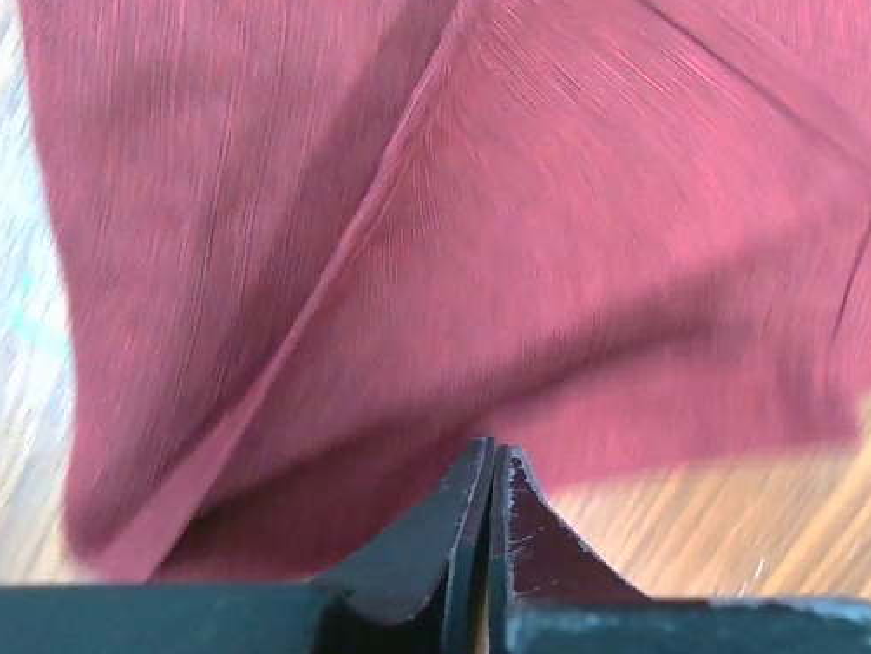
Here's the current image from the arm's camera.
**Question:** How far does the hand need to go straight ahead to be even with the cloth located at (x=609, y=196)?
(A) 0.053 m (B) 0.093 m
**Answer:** (A)

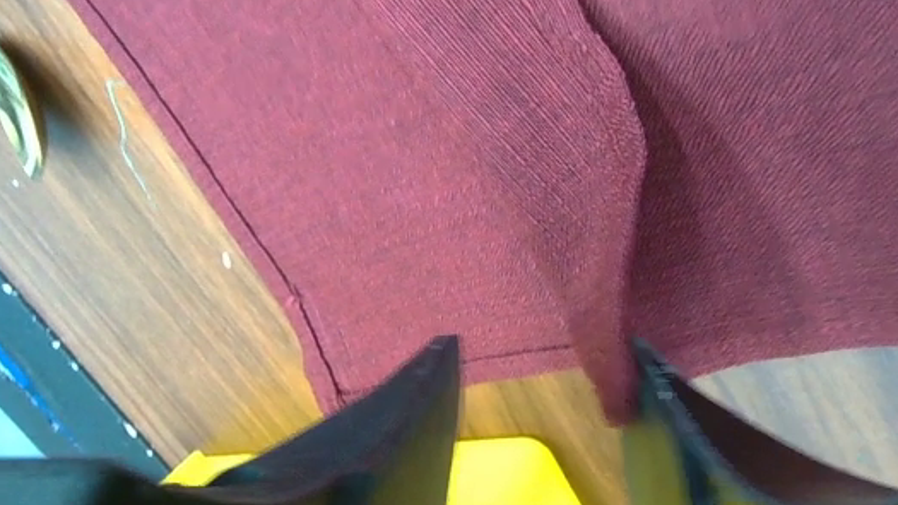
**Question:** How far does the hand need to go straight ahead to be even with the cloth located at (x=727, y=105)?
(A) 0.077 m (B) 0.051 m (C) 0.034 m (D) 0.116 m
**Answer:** (C)

